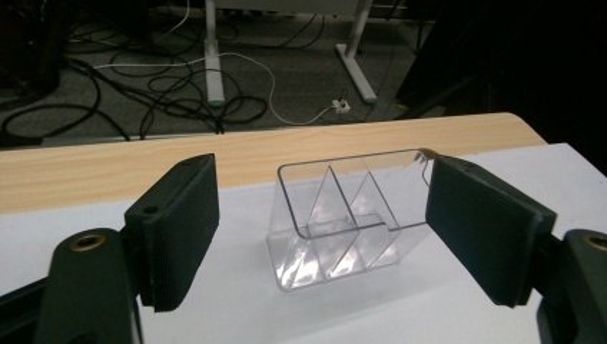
Depth comparison between pixel (561, 221) and pixel (295, 15): which is farther?
pixel (295, 15)
Depth comparison between pixel (148, 103) and pixel (307, 43): which is farther?
pixel (307, 43)
Depth comparison between pixel (249, 303) and pixel (274, 155): which is farther?
pixel (274, 155)
What's the range from the camera to pixel (368, 111)? (in centimetres) Digits only.
152
